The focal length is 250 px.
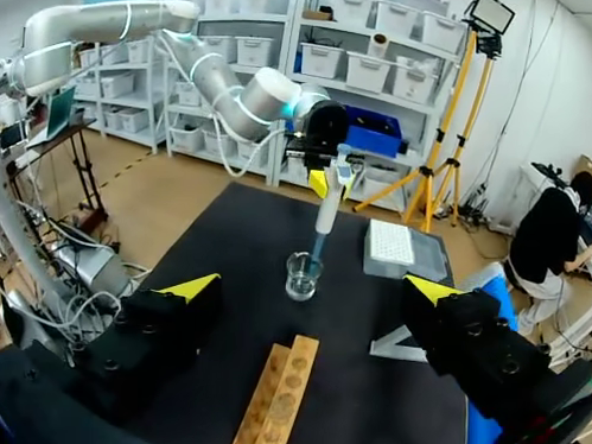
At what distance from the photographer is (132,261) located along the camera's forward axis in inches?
52.61

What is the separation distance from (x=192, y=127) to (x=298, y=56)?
126.0cm

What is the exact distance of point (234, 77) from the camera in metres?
0.52

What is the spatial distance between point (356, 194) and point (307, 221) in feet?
4.67

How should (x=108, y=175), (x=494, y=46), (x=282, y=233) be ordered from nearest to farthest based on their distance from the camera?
(x=282, y=233) → (x=494, y=46) → (x=108, y=175)

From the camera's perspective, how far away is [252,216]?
667 mm

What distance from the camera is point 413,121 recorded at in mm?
1931

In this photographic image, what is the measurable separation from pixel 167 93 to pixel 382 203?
2.22 m

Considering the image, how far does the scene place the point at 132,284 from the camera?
1.10 m

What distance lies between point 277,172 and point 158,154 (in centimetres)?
135.6

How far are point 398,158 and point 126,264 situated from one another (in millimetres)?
1999

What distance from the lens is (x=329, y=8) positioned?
4.376 ft

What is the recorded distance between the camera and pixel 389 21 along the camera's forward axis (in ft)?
3.76

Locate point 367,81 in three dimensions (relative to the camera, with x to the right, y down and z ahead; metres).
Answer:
(0.449, -0.889, 1.368)

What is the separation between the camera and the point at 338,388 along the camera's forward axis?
0.35m

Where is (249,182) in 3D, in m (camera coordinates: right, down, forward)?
(-0.407, -0.342, 2.150)

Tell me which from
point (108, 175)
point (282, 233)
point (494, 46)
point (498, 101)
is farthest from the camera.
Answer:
point (108, 175)

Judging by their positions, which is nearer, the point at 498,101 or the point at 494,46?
the point at 494,46

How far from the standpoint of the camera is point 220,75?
497 millimetres

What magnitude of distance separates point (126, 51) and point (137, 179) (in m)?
1.62

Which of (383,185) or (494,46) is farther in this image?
(383,185)

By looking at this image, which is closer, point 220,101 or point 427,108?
point 220,101

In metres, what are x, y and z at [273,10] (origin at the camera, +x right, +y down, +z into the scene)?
(-0.201, -1.529, 1.343)
